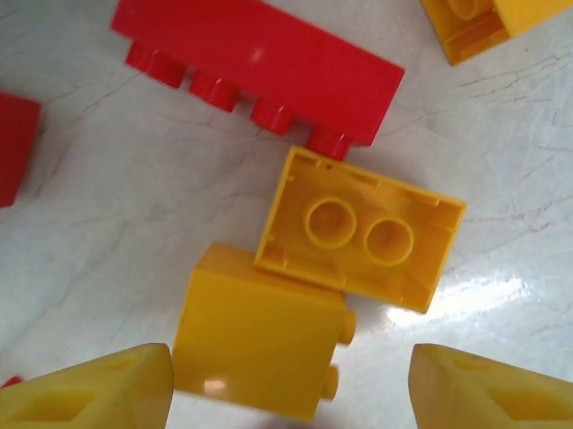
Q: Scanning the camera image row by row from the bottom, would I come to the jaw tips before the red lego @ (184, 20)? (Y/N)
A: Y
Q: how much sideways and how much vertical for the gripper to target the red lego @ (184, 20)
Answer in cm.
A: 2.3 centimeters left, 7.2 centimeters up
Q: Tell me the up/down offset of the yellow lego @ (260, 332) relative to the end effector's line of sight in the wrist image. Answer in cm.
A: 0.5 centimeters up
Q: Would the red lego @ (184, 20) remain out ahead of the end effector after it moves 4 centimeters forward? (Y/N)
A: N
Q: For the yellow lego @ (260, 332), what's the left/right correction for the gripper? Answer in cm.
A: 0.7 centimeters left
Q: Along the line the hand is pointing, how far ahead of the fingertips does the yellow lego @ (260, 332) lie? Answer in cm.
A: 0.6 centimeters
